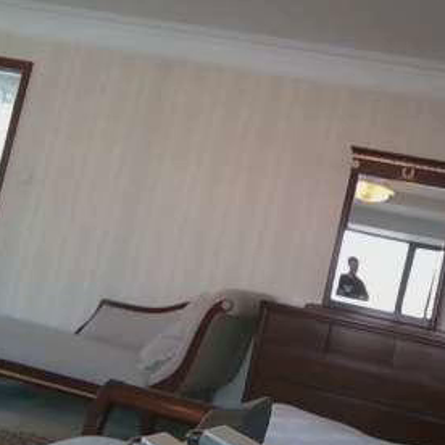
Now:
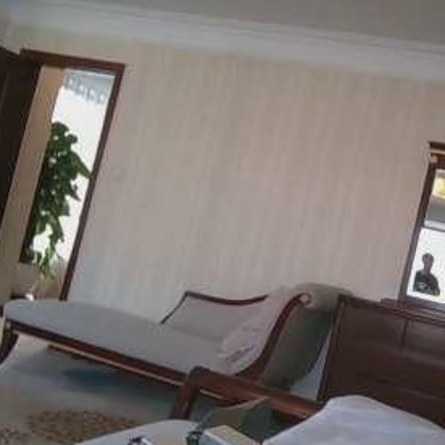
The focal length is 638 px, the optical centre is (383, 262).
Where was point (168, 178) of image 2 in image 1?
[81, 181]
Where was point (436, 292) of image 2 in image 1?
[361, 295]
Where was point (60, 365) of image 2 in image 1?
out of view
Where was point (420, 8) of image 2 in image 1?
[340, 14]
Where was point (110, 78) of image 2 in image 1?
[16, 76]
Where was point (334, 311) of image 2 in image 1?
[257, 318]
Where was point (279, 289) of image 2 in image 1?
[201, 295]
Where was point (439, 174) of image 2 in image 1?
[361, 179]
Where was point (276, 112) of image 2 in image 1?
[195, 114]
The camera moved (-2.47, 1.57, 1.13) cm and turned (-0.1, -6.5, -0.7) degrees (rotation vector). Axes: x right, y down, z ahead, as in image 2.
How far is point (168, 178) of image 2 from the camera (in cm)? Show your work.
In image 1: (81, 181)
Lens distortion: small
With the camera's turn undone = (81, 181) rotated by (0.1, 6.5, 0.7) degrees = (166, 180)
Parallax in x = 166 - 168 = -2 px, too small to triangulate
Depth ~ 417.6 cm
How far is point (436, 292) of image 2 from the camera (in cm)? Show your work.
In image 1: (361, 295)
Lens distortion: small
With the camera's turn undone = (361, 295) rotated by (0.1, 6.5, 0.7) degrees = (433, 294)
Parallax in x = 433 - 436 = -3 px, too small to triangulate
Depth ~ 367.1 cm
